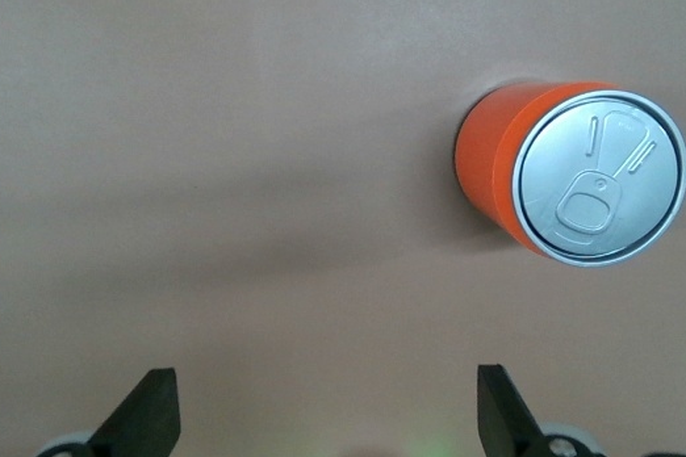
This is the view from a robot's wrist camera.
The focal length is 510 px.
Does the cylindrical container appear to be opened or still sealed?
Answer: Still sealed
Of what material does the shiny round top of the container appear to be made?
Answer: Metal
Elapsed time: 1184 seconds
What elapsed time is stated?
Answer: The stated elapsed time is 1184 seconds.
how far till the fingertips are even with the orange can at (572,174)
Answer: ~30.4 centimeters
Identify whether the orange can at (572,174) is left or right of the gripper in the image.
Answer: right
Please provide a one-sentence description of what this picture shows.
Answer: An orange can with a silver pull-tab lid stands on a plain greyish-beige surface, with two dark gripper fingers visible at the bottom edge.
